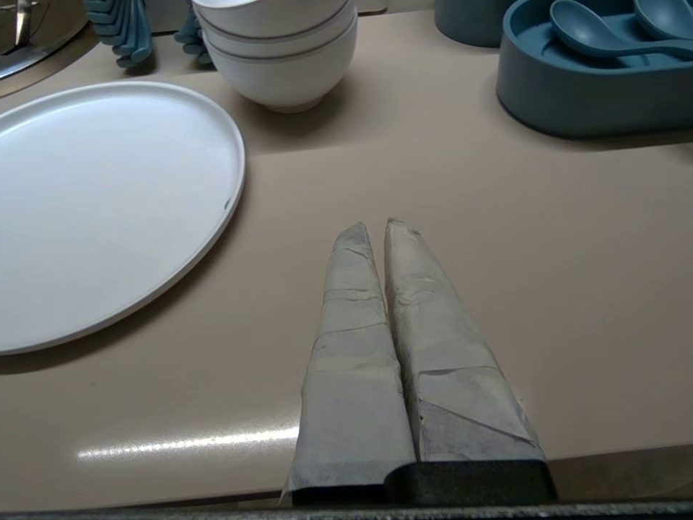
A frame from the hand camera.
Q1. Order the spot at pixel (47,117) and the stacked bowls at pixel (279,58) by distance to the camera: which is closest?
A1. The stacked bowls at pixel (279,58).

